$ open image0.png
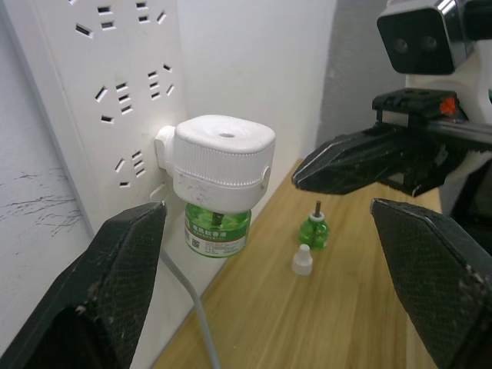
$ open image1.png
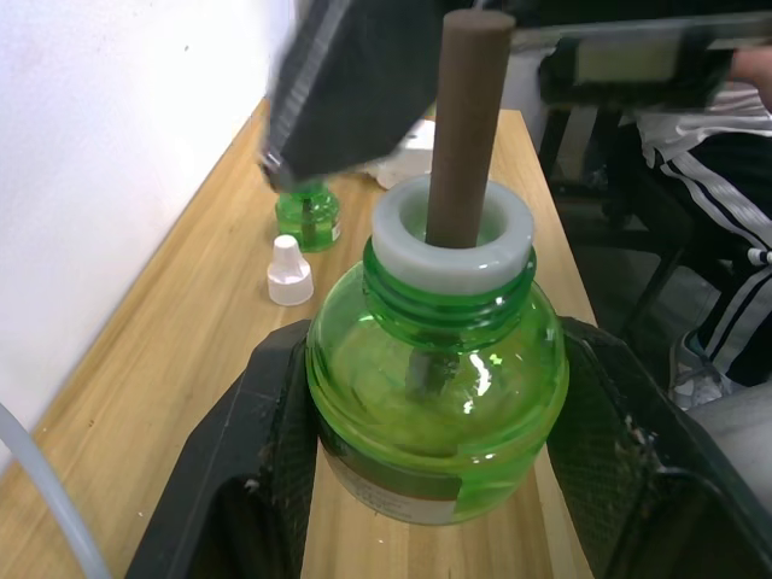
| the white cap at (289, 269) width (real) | 27 mm |
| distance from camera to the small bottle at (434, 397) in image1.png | 66 mm |
